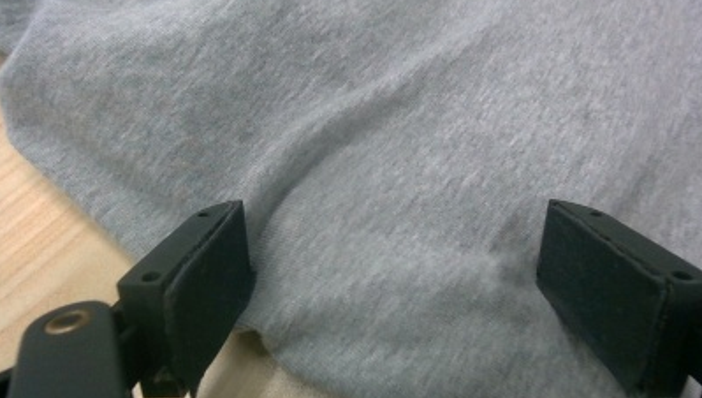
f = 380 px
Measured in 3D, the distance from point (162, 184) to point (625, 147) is 12 centimeters.
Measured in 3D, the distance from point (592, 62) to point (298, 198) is 10 centimeters.
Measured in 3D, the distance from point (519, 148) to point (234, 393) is 9 centimeters.
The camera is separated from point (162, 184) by 9 centimeters.
